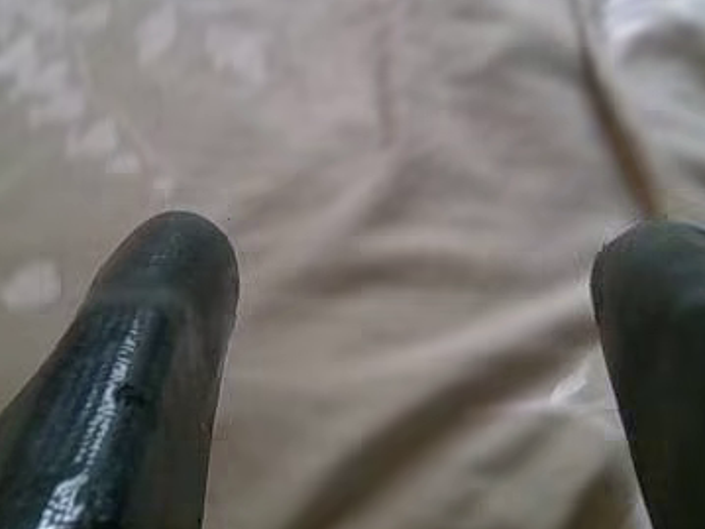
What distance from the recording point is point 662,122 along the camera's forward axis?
34.8 cm

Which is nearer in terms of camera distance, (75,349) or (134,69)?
(75,349)

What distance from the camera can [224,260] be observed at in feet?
0.33

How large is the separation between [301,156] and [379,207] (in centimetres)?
4.5

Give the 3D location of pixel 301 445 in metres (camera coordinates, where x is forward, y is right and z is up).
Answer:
(0.294, -0.019, -0.066)

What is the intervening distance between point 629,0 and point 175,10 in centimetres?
23.2

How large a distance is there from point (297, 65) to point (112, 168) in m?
0.10

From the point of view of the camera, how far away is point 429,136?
1.165ft

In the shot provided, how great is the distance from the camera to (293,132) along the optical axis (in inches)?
14.17

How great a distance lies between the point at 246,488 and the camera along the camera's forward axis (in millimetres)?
292

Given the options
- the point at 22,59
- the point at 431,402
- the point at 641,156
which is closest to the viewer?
the point at 431,402

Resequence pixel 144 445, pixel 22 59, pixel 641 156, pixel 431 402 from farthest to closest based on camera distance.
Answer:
1. pixel 22 59
2. pixel 641 156
3. pixel 431 402
4. pixel 144 445

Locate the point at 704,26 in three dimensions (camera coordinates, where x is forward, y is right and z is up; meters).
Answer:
(0.375, 0.171, 0.116)

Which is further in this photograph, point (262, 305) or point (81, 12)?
point (81, 12)

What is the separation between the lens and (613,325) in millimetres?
97

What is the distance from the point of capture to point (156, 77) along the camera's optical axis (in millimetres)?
379

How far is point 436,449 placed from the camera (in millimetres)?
292

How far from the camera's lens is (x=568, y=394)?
29.6cm

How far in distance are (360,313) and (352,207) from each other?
5.0cm

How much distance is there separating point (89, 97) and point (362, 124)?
0.435 ft

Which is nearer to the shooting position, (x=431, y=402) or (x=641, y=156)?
(x=431, y=402)

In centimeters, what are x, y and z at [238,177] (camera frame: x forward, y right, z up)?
(34.9, -5.1, 3.8)

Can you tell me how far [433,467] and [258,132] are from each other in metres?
0.17
